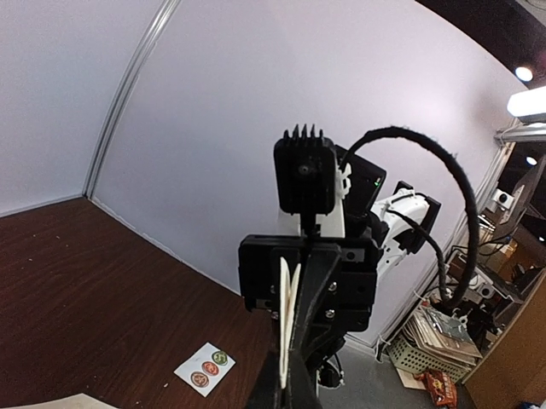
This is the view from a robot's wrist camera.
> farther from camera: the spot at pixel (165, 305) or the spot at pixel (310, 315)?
the spot at pixel (165, 305)
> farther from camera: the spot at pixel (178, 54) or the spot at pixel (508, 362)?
the spot at pixel (508, 362)
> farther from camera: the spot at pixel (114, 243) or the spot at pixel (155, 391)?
the spot at pixel (114, 243)
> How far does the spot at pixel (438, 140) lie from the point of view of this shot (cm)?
about 64.9 centimetres
